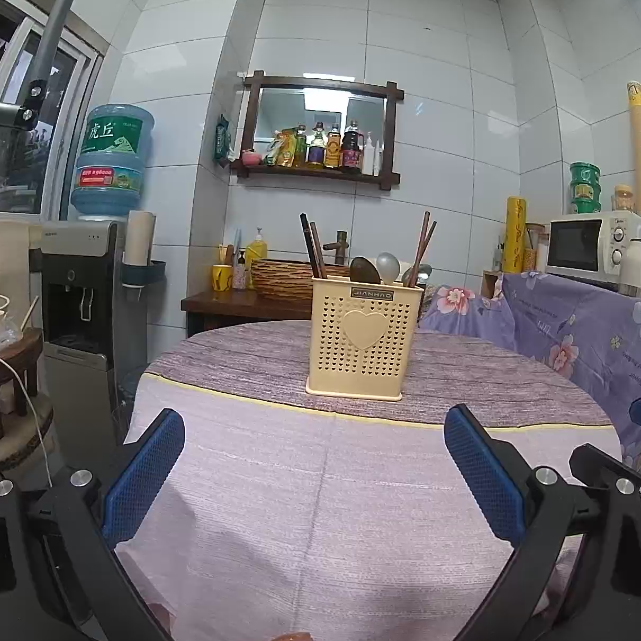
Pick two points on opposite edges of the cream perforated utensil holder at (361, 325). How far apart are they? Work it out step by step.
Actual span ~ 12.9 cm
Edges: (311, 334), (411, 342)
Apparent span = sqrt((411 - 311)**2 + (342 - 334)**2) = 100 px
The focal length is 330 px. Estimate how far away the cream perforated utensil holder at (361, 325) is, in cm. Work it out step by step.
Depth = focal length * actual span / apparent span = 330 * 12.9 / 100 = 42.6 cm
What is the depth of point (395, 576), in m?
0.152
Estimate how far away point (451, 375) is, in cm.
53.2
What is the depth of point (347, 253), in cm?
146.1
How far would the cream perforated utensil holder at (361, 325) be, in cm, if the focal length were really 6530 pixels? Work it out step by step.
Depth = focal length * actual span / apparent span = 6530 * 12.9 / 100 = 842.4 cm
